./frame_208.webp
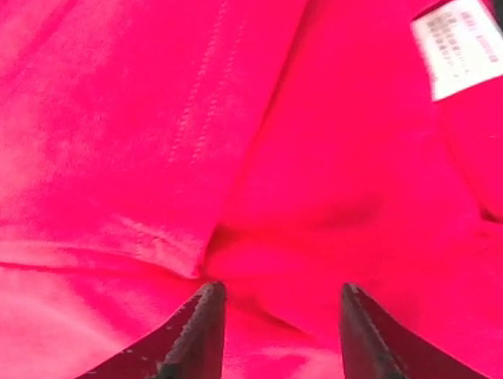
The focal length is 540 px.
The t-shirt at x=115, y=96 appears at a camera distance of 6.6 inches.
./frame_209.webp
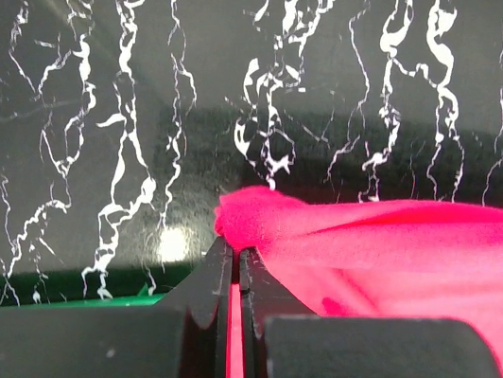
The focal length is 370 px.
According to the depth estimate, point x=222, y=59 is 12.1 inches from the camera.
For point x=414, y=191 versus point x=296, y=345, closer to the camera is point x=296, y=345.
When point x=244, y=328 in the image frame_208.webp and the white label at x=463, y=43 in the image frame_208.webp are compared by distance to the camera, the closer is the white label at x=463, y=43 in the image frame_208.webp.
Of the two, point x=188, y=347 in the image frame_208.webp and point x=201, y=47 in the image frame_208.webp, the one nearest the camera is point x=188, y=347 in the image frame_208.webp.
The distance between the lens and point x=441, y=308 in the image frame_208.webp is 6.4 inches.
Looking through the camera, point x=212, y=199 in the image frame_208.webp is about 6.8 inches away.
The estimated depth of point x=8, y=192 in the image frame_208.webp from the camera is 7.0 inches.
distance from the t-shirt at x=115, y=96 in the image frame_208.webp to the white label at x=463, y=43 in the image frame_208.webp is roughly 4.0 inches
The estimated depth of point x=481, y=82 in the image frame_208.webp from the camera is 6.4 inches.
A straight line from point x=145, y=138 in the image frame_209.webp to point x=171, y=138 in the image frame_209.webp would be 0.9 inches long.
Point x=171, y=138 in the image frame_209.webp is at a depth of 12.0 inches.
